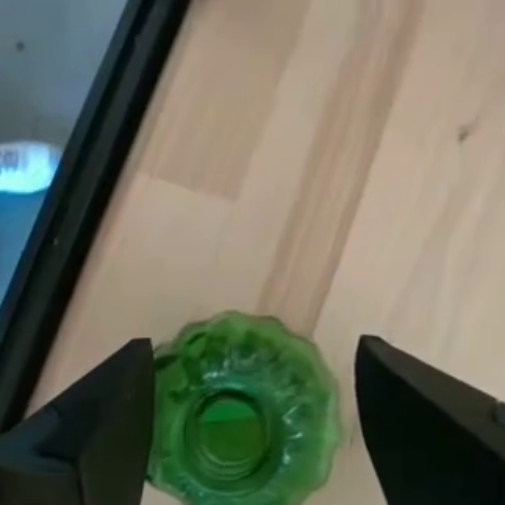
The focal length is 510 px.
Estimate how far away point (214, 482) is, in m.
0.12
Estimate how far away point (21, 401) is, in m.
0.21
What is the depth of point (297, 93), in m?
0.21
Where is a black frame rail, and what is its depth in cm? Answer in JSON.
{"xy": [68, 252], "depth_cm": 21.0}
